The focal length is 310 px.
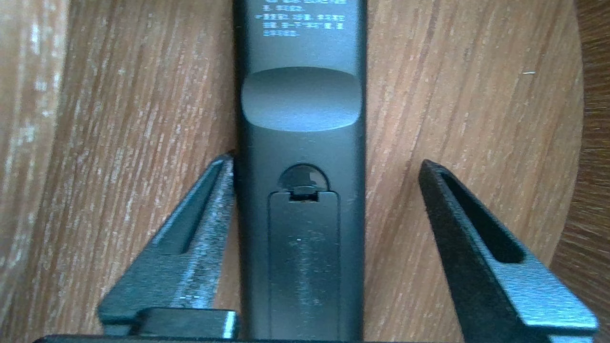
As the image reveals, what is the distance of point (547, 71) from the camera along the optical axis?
0.153 meters

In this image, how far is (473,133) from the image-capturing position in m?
0.155

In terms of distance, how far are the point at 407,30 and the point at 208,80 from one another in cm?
9.5

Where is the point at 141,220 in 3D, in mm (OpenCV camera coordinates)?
(-74, 20, 139)

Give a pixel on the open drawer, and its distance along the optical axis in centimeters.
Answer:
(452,95), 15.2 centimeters

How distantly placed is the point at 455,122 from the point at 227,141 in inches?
4.40

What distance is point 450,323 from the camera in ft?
0.528

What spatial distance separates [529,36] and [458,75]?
0.040 m

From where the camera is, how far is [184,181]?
0.452 ft

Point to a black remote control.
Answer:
(301, 142)

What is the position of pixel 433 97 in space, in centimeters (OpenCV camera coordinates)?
(6.3, -3.8, 15.1)

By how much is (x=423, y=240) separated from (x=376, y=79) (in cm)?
8.5

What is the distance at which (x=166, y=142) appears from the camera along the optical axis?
133 millimetres

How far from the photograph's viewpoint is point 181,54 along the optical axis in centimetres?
13.1

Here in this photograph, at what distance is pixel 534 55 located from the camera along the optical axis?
0.496ft

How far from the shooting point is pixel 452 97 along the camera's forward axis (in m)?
0.152
